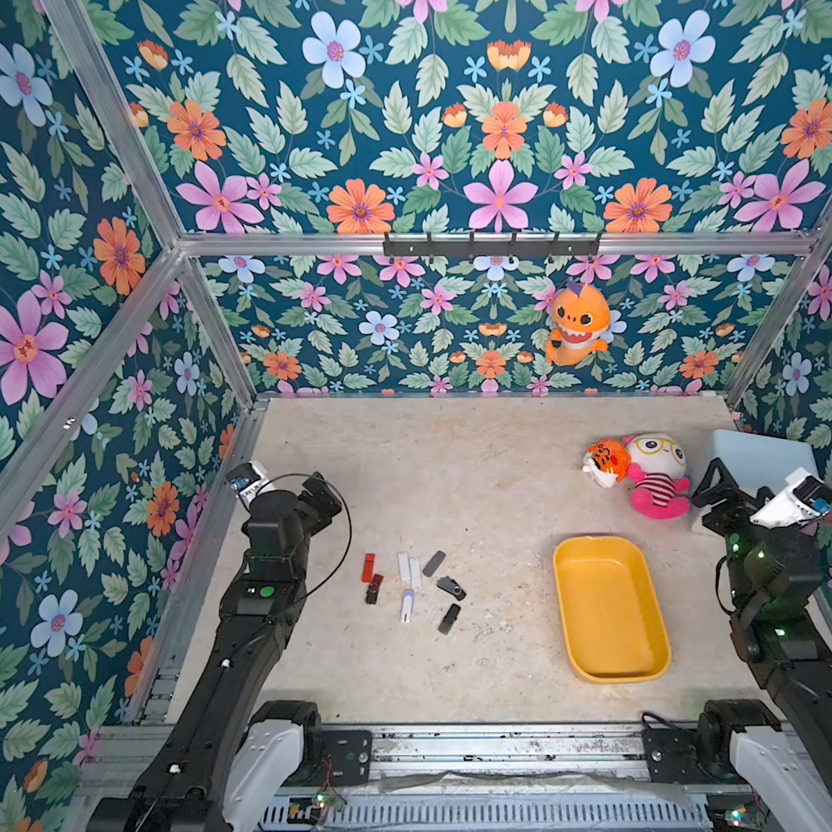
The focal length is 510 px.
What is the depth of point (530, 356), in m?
1.186
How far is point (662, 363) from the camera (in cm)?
119.9
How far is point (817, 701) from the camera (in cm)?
51.2
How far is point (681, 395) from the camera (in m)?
1.252
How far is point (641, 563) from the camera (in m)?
0.891
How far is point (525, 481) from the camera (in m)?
1.083
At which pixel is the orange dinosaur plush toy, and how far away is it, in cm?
(581, 318), 98.3 cm
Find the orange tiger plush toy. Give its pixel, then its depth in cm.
(606, 462), 102.7 cm
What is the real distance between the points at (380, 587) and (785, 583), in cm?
63.7
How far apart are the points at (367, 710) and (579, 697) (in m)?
0.339
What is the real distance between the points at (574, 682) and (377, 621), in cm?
34.6
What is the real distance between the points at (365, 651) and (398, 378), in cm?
62.8
